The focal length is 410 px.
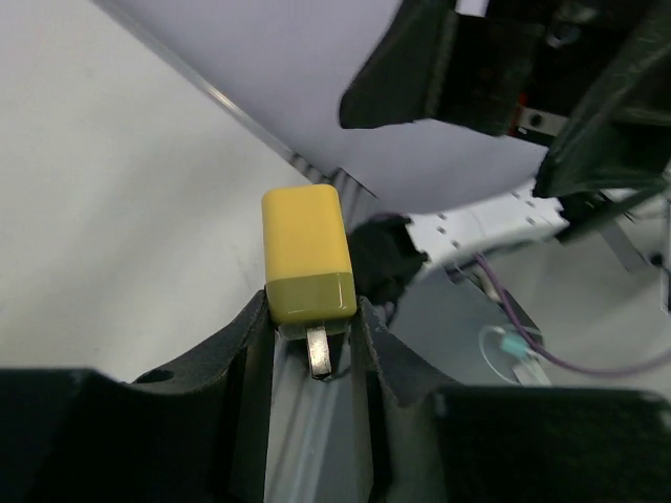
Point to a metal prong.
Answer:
(319,351)

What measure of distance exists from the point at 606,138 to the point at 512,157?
1.909ft

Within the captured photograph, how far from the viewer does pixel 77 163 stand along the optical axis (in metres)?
0.410

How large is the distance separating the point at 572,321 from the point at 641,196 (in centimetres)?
56.8

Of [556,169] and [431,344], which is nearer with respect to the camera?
[556,169]

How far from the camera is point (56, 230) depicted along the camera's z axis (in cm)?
36.4

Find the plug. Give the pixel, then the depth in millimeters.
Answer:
(306, 252), 130 millimeters

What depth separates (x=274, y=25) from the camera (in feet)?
1.963

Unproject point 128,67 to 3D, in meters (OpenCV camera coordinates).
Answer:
(-0.268, -0.244, 0.531)

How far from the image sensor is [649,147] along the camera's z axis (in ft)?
0.489

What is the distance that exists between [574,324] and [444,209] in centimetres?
45.4

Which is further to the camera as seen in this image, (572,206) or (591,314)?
(591,314)

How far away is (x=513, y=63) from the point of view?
180mm

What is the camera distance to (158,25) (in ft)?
2.052

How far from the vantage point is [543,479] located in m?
0.029

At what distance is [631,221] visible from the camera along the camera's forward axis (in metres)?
0.665

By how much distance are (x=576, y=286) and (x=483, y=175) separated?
40.0 centimetres

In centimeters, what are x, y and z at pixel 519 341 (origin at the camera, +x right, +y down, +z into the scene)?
(36.5, 17.1, 80.3)

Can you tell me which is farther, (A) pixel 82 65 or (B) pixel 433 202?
(B) pixel 433 202
